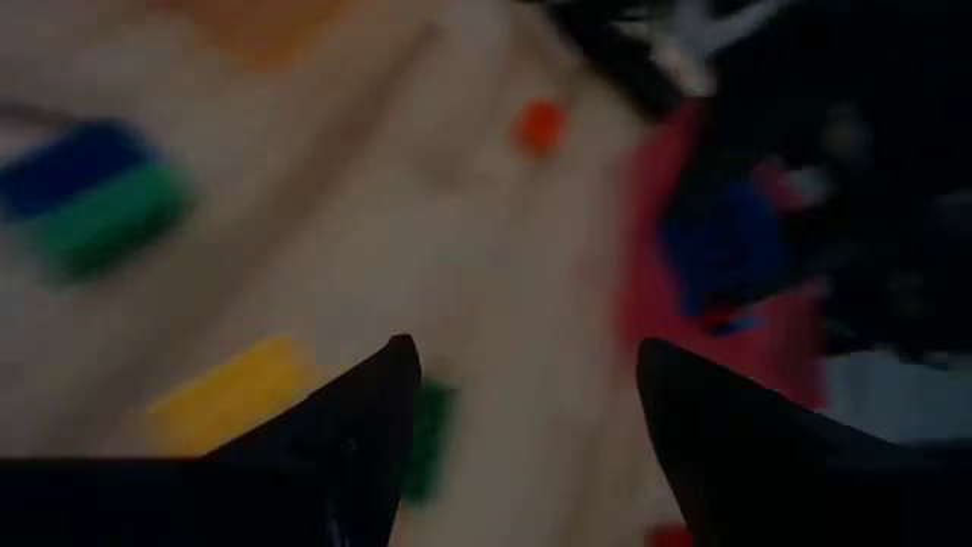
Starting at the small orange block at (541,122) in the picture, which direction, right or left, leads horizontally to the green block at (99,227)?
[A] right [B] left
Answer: B
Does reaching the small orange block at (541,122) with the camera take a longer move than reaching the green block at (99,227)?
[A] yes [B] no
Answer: A
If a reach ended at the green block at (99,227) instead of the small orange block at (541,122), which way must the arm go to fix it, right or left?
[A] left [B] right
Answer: B
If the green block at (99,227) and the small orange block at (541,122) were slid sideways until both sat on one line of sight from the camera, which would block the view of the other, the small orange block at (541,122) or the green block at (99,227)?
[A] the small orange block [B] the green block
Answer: B
